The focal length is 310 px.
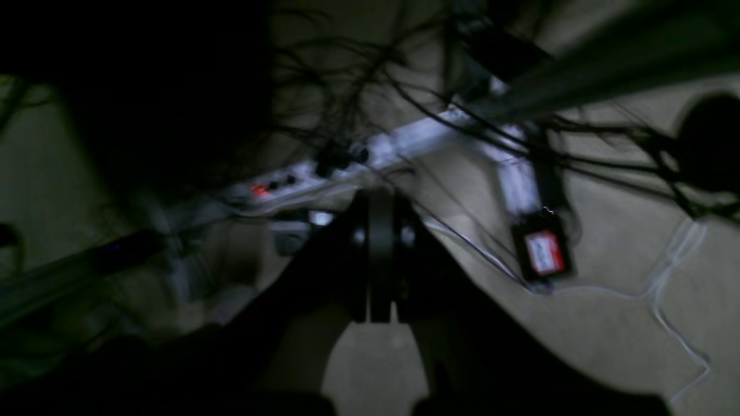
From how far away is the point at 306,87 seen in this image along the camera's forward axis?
0.335m

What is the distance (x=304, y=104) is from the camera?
0.339 metres

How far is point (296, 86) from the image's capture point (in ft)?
1.101

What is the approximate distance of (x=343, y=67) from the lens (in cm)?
32.7
